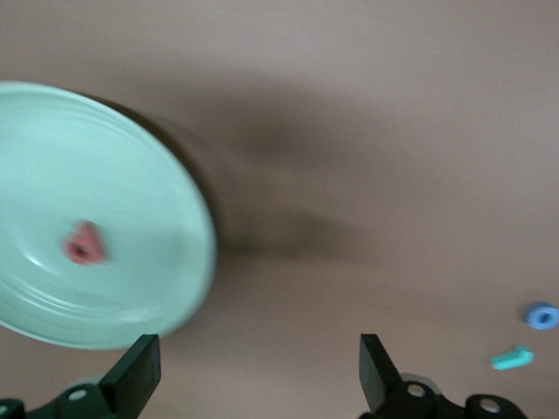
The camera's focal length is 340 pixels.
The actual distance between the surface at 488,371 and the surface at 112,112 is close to thirty-nine centimetres.
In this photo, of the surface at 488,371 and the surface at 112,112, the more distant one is the surface at 488,371.
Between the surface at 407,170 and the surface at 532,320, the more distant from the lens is the surface at 532,320.
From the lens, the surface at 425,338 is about thirty centimetres away.
